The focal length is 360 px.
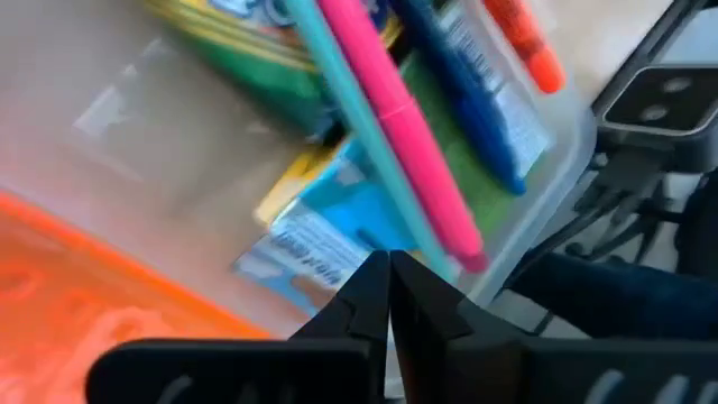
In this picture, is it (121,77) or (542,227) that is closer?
(121,77)

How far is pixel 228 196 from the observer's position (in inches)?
5.07

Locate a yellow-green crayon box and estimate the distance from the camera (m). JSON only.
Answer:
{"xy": [242, 45], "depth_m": 0.093}

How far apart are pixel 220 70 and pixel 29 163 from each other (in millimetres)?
61

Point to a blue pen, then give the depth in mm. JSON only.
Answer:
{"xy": [471, 83], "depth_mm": 121}

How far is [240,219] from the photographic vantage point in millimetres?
133

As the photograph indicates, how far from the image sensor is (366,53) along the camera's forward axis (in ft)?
0.32

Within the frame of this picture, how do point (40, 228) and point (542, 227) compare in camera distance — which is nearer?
point (40, 228)

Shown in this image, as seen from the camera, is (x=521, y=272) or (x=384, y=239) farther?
(x=521, y=272)

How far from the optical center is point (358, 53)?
0.315ft

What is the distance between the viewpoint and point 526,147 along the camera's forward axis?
0.477 feet

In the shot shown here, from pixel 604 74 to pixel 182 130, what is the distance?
21.9cm

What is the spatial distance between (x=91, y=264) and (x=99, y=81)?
0.06 metres

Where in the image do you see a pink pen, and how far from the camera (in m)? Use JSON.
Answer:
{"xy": [399, 124], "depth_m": 0.103}

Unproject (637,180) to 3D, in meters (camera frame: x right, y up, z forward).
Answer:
(0.131, 0.012, 0.171)

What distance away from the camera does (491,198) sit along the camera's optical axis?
0.15 metres

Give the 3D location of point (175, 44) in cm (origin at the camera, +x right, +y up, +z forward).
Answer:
(-5.8, 5.0, 11.2)

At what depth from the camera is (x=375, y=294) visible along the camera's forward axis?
2.94 inches

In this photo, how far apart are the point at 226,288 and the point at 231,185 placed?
0.04 m

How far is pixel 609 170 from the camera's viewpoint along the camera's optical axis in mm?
181
